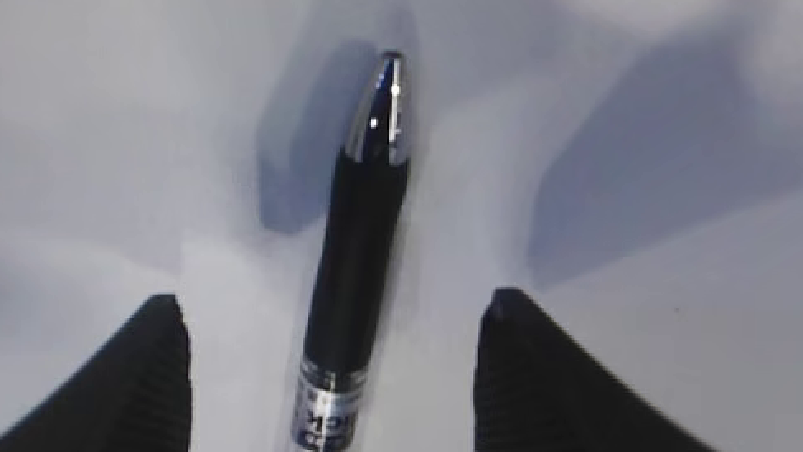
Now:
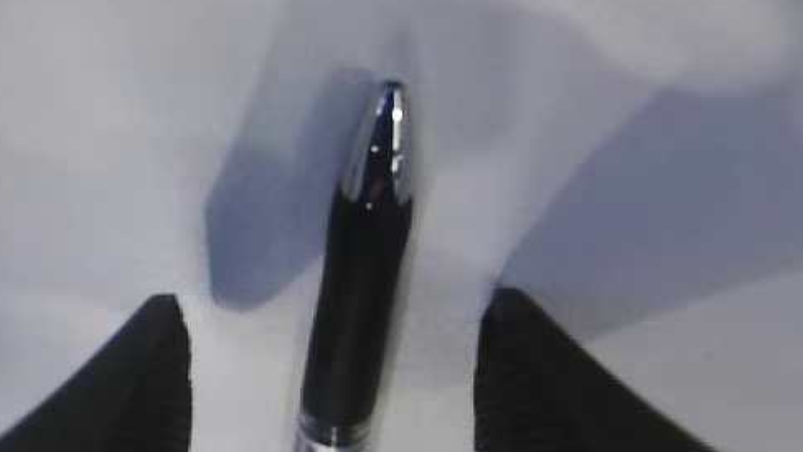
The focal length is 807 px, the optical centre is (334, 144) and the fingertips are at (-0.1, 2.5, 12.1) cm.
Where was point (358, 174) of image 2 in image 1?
[359, 141]
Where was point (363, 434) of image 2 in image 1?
[361, 381]
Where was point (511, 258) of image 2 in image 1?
[513, 210]
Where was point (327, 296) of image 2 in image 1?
[328, 252]
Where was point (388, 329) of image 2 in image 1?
[385, 282]
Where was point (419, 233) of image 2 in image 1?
[415, 196]
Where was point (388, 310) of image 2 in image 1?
[384, 266]
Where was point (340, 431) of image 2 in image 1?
[339, 377]
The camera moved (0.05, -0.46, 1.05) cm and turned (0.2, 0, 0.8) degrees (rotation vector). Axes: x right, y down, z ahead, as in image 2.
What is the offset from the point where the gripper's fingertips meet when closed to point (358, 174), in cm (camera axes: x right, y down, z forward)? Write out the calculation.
Match in image 1: (359, 141)
Lens distortion: small
Without the rotation = (359, 141) rotated by (-0.2, 0, -0.8) degrees = (359, 143)
Disparity in y = 143 - 174 = -31 px
Pixels from centre = 143 - 144 = -1 px
Depth = (focal length * move down - pixels from centre * move ahead) / disparity = (807 * (-0.46) - (-1) * 1.05) / (-31) = (-371.22 - (-1.05)) / (-31) = -370.17 / (-31) = 11.9 cm
Right of the camera = (x - centre x) * depth / focal length = (358 - 334) * 11.9 / 807 = 0.4 cm
Down from the camera = (y - centre y) * depth / focal length = (174 - 144) * 11.9 / 807 = 0.4 cm
Offset = (right, down, depth) - fingertips = (0.4, 0.4, 11.9) - (-0.1, 2.5, 12.1) = (0.5, -2.1, -0.2) cm
Between the fingers? no
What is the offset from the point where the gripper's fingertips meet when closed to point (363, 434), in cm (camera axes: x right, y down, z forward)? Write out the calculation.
Match in image 1: (361, 381)
Lens distortion: small
Without the rotation = (361, 381) rotated by (-0.2, 0, -0.8) degrees = (364, 384)
Disparity in y = 384 - 434 = -50 px
Pixels from centre = 384 - 144 = 240 px
Depth = (focal length * move down - pixels from centre * move ahead) / disparity = (807 * (-0.46) - 240 * 1.05) / (-50) = (-371.22 - 252) / (-50) = -623.22 / (-50) = 12.5 cm
Right of the camera = (x - centre x) * depth / focal length = (363 - 334) * 12.5 / 807 = 0.4 cm
Down from the camera = (y - centre y) * depth / focal length = (434 - 144) * 12.5 / 807 = 4.5 cm
Offset = (right, down, depth) - fingertips = (0.4, 4.5, 12.5) - (-0.1, 2.5, 12.1) = (0.5, 2.0, 0.4) cm
Between the fingers? no
